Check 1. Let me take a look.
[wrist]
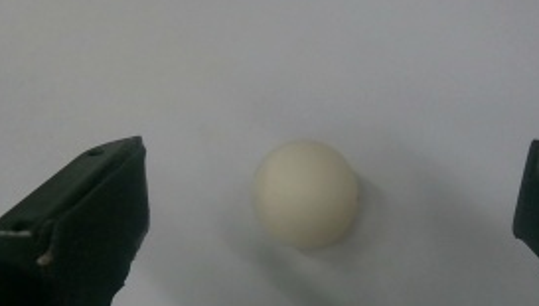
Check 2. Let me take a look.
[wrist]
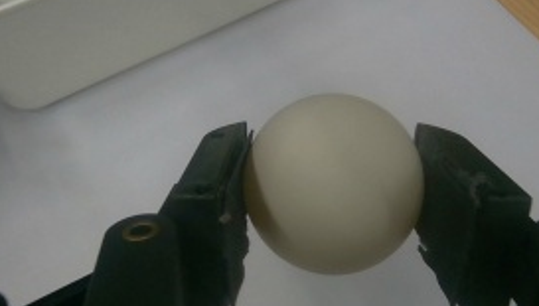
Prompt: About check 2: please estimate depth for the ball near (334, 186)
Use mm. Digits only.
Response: 84

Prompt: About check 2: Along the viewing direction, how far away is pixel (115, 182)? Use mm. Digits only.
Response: 271

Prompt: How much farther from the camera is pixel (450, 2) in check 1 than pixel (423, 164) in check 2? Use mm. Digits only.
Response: 135

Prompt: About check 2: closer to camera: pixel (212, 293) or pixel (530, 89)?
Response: pixel (212, 293)

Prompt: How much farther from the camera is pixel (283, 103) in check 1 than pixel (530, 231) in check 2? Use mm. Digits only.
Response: 137

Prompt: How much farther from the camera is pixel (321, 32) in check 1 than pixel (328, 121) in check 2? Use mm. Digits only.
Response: 137

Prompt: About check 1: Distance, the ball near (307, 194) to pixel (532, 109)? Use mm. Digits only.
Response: 121

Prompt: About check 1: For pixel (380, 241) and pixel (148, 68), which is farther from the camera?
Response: pixel (148, 68)

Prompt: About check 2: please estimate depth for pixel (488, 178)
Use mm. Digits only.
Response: 75

